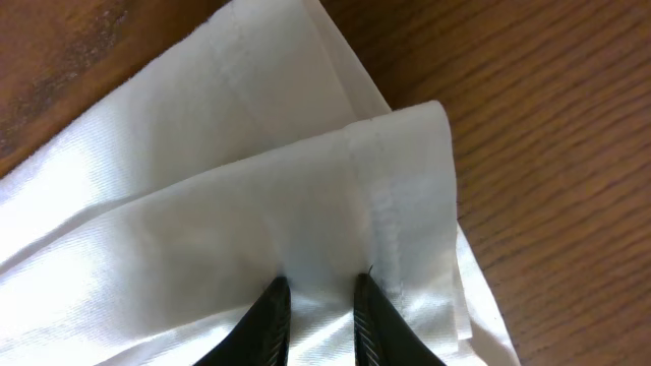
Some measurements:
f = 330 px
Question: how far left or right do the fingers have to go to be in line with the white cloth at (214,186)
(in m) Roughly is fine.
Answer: 0.03 m left, roughly.

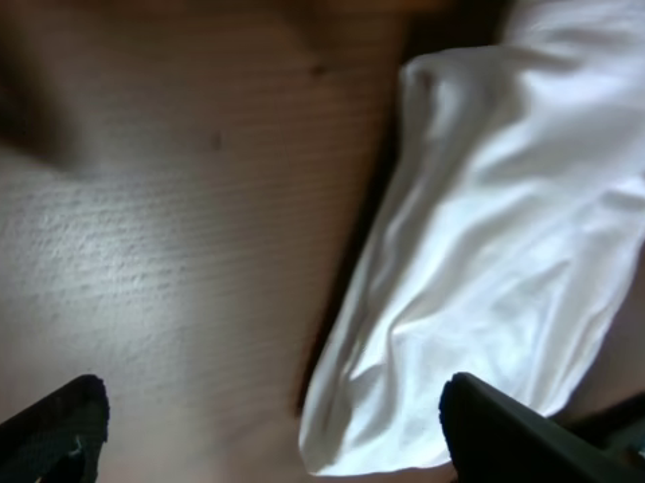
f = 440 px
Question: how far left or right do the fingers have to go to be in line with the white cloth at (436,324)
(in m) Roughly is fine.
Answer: 0.06 m right, roughly.

